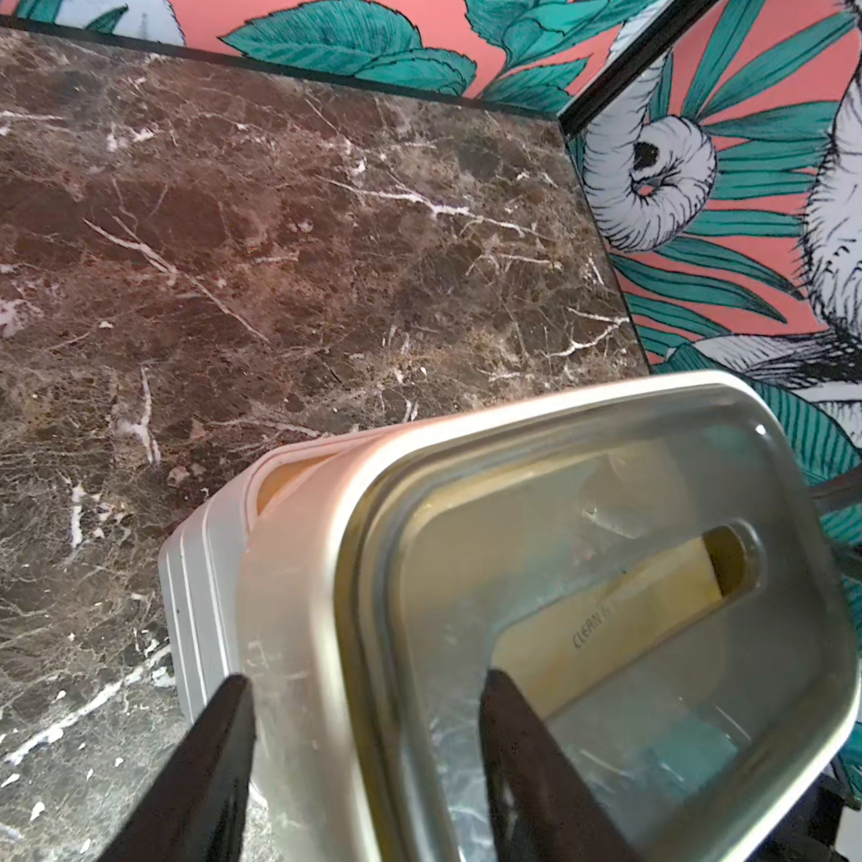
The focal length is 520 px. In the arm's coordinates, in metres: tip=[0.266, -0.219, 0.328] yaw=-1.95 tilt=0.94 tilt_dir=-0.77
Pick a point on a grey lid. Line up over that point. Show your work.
Grey lid: pixel (526, 551)
Spot straight below the gripper: (351, 695)
Gap right in the picture ≈ 0.049 m
Gap up in the picture ≈ 0.028 m
Picture right, in the arm's axes = (cos(yaw), sin(yaw)) = (cos(-1.95), sin(-1.95)) = (-0.370, -0.929)
Picture up, in the arm's axes = (-sin(yaw), cos(yaw)) = (0.929, -0.370)
Move = gap right * picture right + gap up * picture up = 0.049 * (-0.370, -0.929) + 0.028 * (0.929, -0.370) = (0.008, -0.056) m
New position = tip + move = (0.266, -0.219) + (0.008, -0.056) = (0.274, -0.275) m
Length of the move = sqrt(0.008^2 + (-0.056)^2) = 0.057 m
Lined up to begin with (within 0.02 m)? 0.057 >= 0.02, so no
